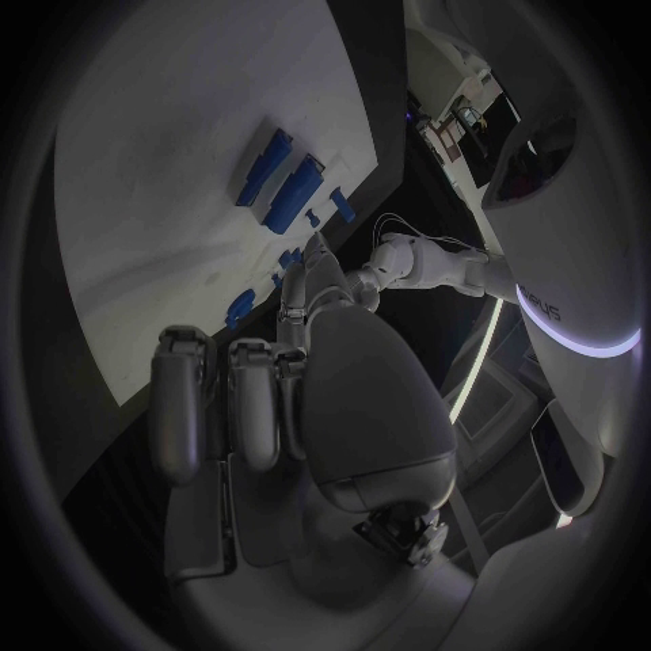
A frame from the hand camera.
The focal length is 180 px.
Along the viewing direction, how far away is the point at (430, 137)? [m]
I'd estimate 1.837 metres.
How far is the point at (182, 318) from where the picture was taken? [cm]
Roughly 17.7 centimetres from the viewpoint.
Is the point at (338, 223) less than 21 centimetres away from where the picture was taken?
no
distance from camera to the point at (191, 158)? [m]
The depth is 0.072 metres.
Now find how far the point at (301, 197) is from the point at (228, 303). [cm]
Estimated: 20.3 centimetres.
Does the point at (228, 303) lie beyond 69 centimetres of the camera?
no
